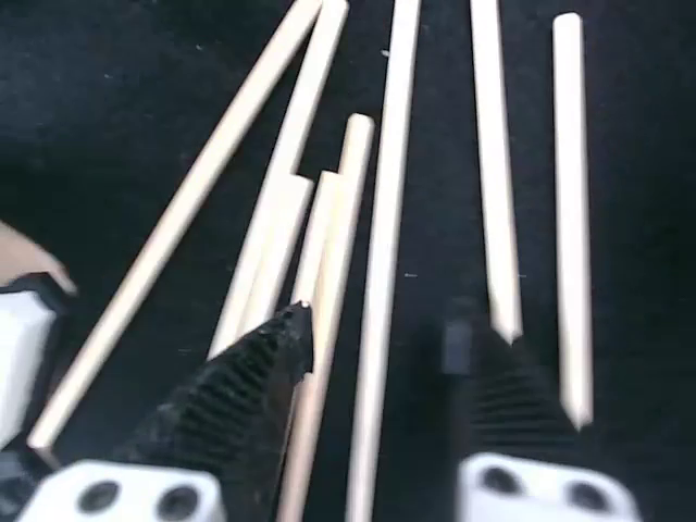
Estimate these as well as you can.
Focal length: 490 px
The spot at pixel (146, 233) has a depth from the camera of 142 millimeters.
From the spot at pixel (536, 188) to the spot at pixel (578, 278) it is 29 millimeters.
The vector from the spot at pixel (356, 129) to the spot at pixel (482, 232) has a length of 45 millimeters.
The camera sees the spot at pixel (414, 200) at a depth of 136 millimeters.
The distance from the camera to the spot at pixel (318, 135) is 132 millimeters.
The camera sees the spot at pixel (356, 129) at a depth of 131 millimeters.
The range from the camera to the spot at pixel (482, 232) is 138 millimeters.
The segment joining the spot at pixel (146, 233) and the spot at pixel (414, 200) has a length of 77 millimeters.
